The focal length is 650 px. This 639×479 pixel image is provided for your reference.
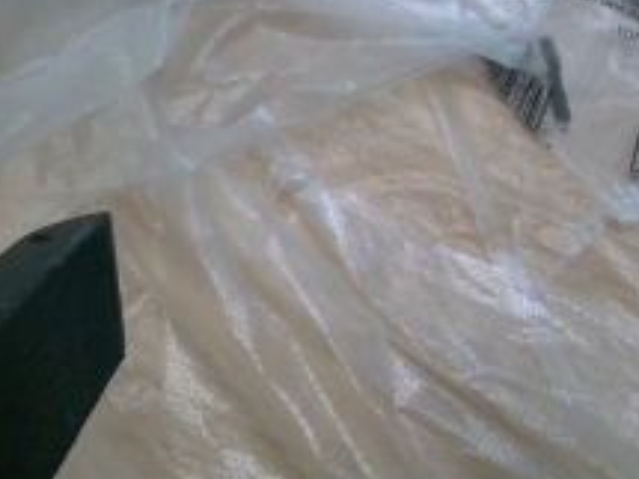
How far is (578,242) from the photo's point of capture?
5.70 inches

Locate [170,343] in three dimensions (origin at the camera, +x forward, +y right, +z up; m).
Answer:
(0.129, -0.029, -0.020)

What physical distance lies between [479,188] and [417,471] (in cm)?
6.4

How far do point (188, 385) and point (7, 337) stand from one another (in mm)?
63

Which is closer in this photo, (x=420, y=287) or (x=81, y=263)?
(x=81, y=263)

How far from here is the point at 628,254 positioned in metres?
0.14

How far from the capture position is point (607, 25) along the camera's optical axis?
0.556 feet

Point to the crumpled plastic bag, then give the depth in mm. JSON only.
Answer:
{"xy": [310, 185], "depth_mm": 145}

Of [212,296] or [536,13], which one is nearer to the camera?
[212,296]

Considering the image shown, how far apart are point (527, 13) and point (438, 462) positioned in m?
0.12

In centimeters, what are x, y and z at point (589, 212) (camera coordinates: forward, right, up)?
(14.8, 6.3, 0.6)

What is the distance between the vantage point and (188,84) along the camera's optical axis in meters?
0.15

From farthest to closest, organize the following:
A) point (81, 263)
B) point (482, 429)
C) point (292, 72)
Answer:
point (292, 72) > point (482, 429) > point (81, 263)

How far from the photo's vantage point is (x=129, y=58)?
140 millimetres

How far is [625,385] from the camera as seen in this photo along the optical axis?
0.435ft

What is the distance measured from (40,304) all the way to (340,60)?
0.11m

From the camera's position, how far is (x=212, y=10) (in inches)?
5.95

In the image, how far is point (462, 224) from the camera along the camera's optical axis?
145 millimetres
